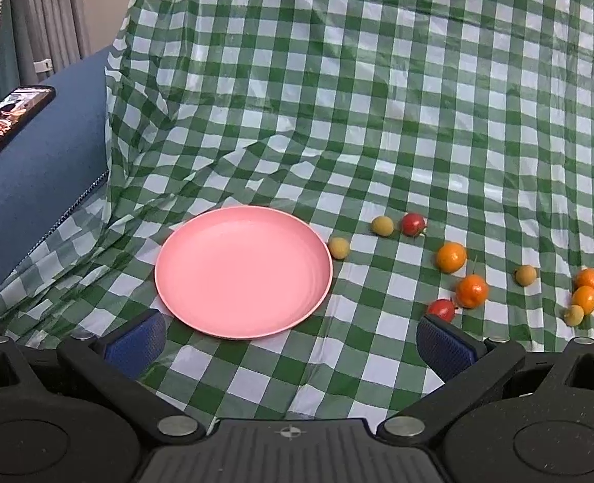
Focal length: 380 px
How far is the cherry tomatoes at <470, 292> from where the picture was taken?
Answer: ~401mm
Which is closer to the camera if you compare the pink plate at <244, 292> and the checked cloth at <399, 86>?
Answer: the pink plate
Tell me the distance from the camera to point <21, 325>.
Answer: ~336mm
Tell me the distance between the checked cloth at <399, 86> and the pink plate at <244, 292>.
Answer: ~438mm
What's the extra depth of point <367, 180> beyond point <286, 241>?
Answer: ~108mm
How far does point <436, 101> lie from the point of view of this shot?
Answer: ~595mm
